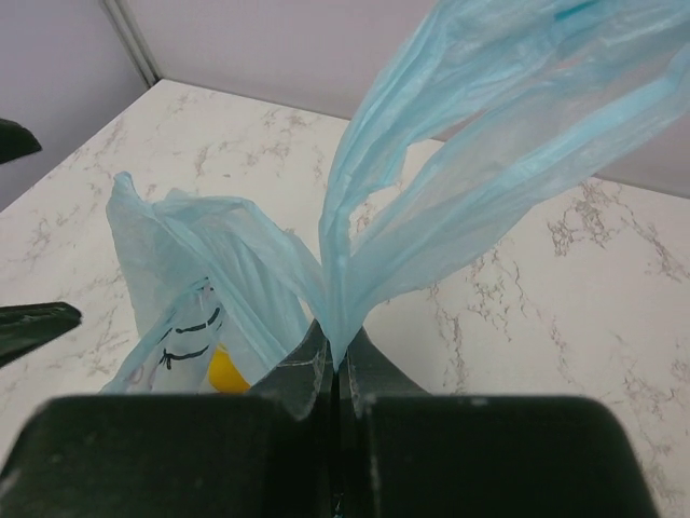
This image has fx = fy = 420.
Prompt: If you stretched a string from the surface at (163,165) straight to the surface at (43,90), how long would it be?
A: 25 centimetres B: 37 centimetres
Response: A

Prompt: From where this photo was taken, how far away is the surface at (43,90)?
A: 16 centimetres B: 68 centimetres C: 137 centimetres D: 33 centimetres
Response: B

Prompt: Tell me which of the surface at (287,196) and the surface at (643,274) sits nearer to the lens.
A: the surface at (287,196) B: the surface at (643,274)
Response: B

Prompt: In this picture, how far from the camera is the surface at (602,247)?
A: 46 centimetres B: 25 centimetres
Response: A

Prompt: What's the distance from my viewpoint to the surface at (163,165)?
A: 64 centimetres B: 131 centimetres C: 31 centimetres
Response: A

